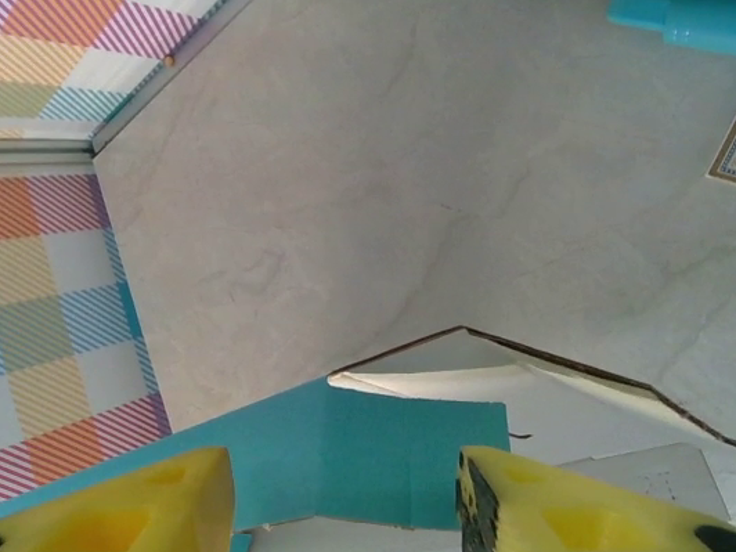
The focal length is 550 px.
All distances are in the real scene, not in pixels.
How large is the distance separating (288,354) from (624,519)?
1.676ft

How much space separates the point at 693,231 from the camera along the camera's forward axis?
1.073 ft

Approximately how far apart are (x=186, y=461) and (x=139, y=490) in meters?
0.01

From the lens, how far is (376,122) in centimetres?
44.8

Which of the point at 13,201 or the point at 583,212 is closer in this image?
the point at 583,212

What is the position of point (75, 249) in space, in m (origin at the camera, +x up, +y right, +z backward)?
(0.038, -0.425, -0.761)

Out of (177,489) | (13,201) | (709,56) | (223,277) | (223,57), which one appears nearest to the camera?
(177,489)

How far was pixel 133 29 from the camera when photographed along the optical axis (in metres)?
0.56

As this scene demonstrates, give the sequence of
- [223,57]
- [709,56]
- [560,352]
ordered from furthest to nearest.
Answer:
[223,57]
[560,352]
[709,56]

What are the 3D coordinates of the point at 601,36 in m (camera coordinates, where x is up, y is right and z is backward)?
(0.146, 0.142, -0.338)

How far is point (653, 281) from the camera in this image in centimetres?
34.4

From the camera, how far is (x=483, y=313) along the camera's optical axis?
1.375 feet

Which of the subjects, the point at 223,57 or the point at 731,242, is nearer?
the point at 731,242

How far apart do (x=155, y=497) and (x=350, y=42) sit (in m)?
0.44

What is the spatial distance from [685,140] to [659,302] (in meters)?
0.10

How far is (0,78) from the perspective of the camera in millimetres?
561

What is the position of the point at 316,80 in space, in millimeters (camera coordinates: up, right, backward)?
(174, -46, -479)

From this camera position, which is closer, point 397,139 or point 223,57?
point 397,139

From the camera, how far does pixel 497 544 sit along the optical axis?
0.238 feet

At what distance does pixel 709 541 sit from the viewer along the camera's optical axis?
0.06 m

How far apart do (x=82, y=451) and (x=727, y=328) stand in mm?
729

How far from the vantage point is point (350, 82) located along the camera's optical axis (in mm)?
456

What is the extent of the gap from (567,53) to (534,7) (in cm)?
3.9
